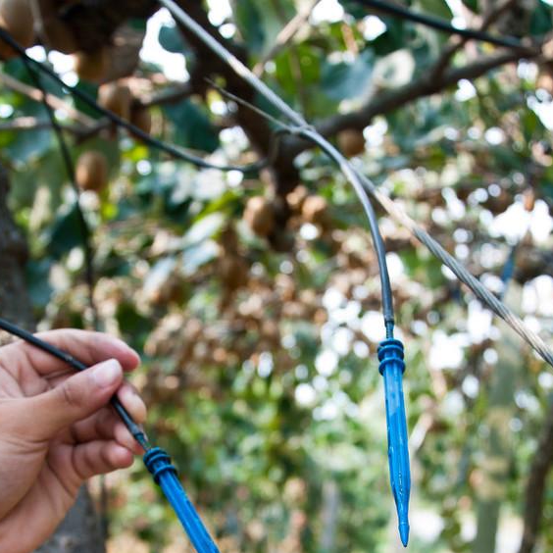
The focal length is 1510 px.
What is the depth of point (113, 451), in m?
1.307
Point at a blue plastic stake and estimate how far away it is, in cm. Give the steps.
Location: (397, 429)
Opposite edges: (390, 337), (404, 547)
Span in pixels = sqrt((404 - 390)^2 + (547 - 337)^2) = 210 px
Real span: about 14.0 cm
Depth = focal length * real span / span in pixels = 1510 * 14.0 / 210 = 100.7 cm
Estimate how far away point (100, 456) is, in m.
1.319
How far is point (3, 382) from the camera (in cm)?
127.4
